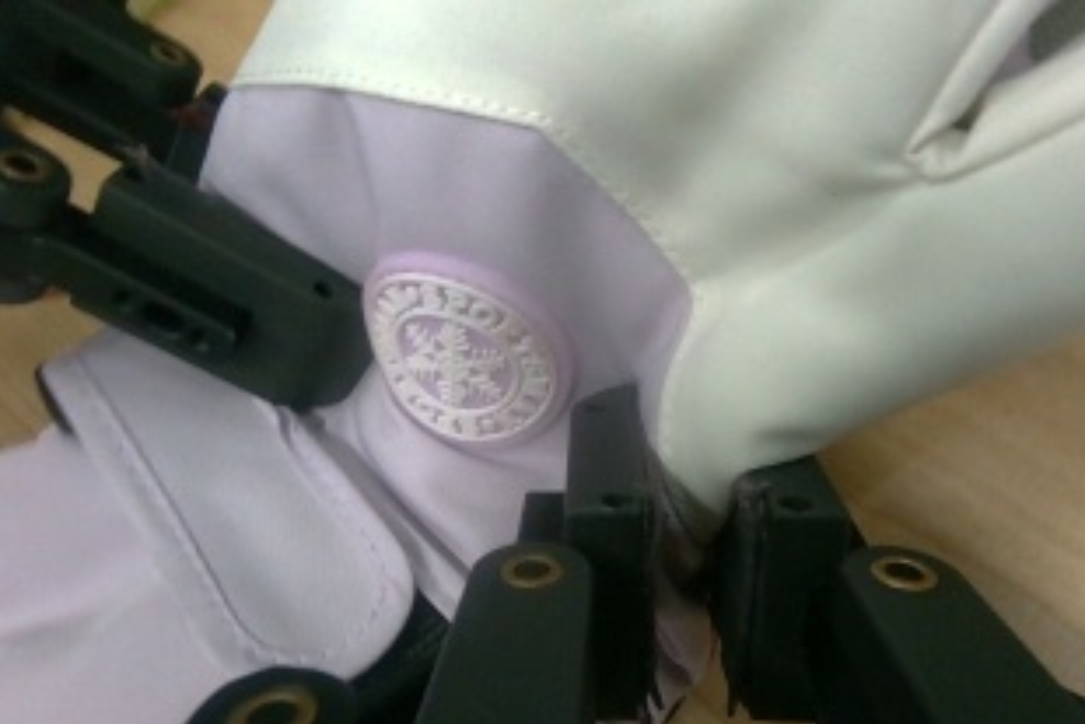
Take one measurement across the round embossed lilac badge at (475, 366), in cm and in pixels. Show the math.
Real span: about 3.0 cm
Edges: (375, 273), (541, 428)
Apparent span = sqrt((541 - 375)^2 + (428 - 273)^2) = 227 px
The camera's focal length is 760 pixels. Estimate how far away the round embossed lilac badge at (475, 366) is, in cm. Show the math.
Depth = focal length * real span / apparent span = 760 * 3.0 / 227 = 10.0 cm
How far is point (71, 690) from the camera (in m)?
0.107
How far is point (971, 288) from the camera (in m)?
0.073
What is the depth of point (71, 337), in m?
0.205
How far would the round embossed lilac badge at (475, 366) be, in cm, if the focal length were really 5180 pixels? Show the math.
Depth = focal length * real span / apparent span = 5180 * 3.0 / 227 = 68.5 cm
